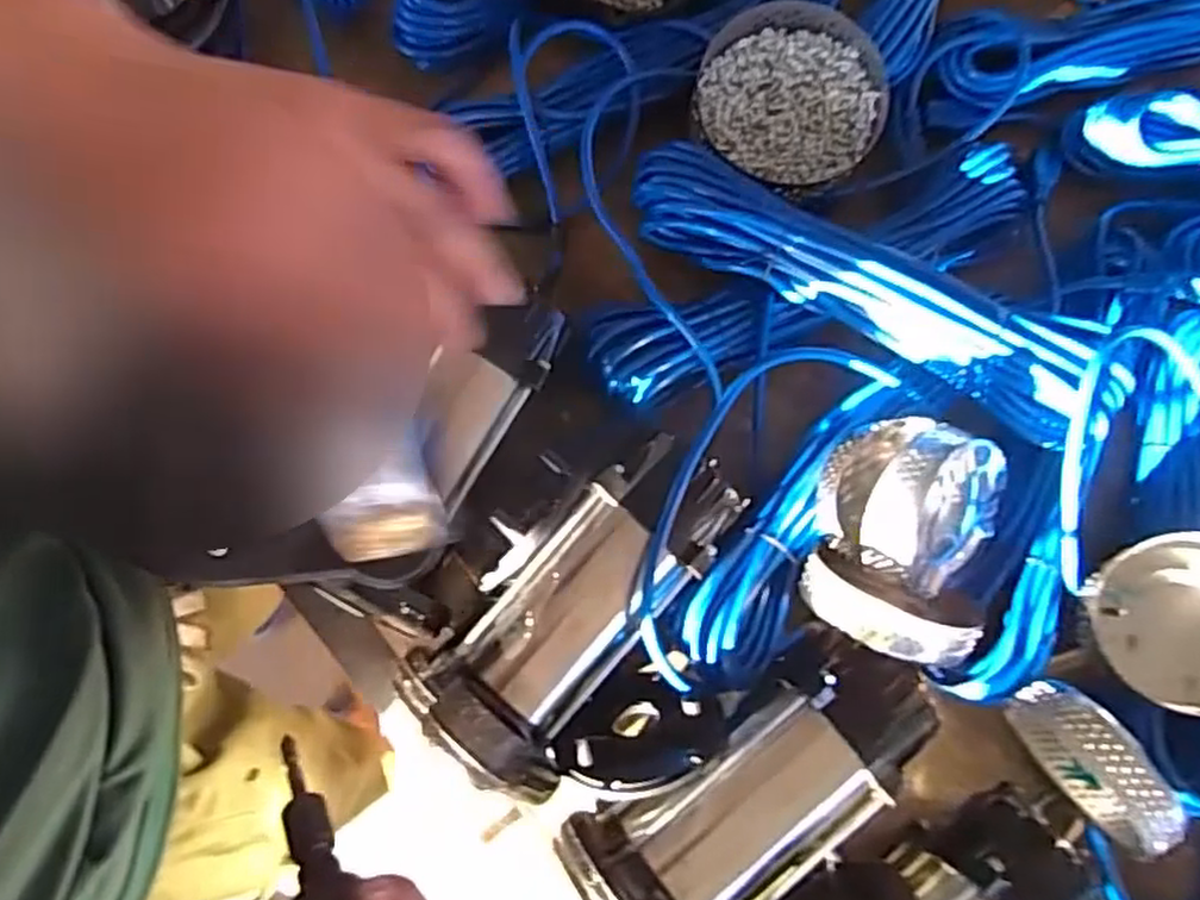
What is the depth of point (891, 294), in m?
0.528
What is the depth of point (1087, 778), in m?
0.476
